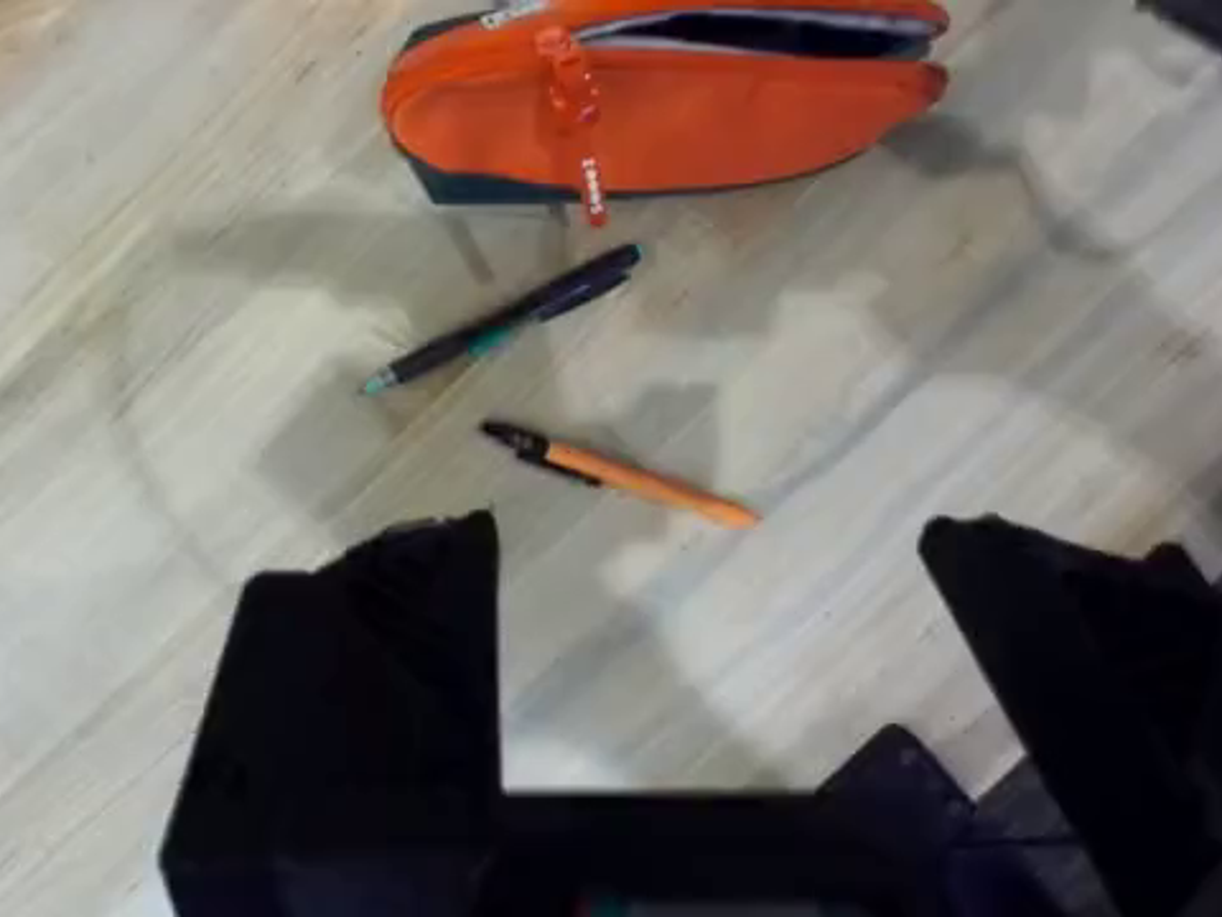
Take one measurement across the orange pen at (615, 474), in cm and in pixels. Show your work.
Physical size ≈ 14.2 cm
Edges: (483, 432), (757, 520)
Size in the image = √((757 - 483)² + (520 - 432)²) = 288 px
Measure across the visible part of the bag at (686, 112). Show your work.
Physical size ≈ 21.8 cm
Edges: (380, 112), (917, 112)
Size in the image = 917 - 380 = 537 px
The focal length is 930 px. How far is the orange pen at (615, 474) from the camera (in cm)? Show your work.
Distance = focal length × physical size / size in the image = 930 × 14.2 / 288 = 45.9 cm
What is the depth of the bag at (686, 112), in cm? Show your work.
Distance = focal length × physical size / size in the image = 930 × 21.8 / 537 = 37.8 cm
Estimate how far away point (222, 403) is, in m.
0.426
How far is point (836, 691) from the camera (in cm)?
48.3
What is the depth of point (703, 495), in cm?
45.3
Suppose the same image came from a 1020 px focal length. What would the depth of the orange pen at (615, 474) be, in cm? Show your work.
Distance = focal length × physical size / size in the image = 1020 × 14.2 / 288 = 50.3 cm
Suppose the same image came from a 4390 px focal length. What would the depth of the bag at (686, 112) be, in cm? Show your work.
Distance = focal length × physical size / size in the image = 4390 × 21.8 / 537 = 178.2 cm
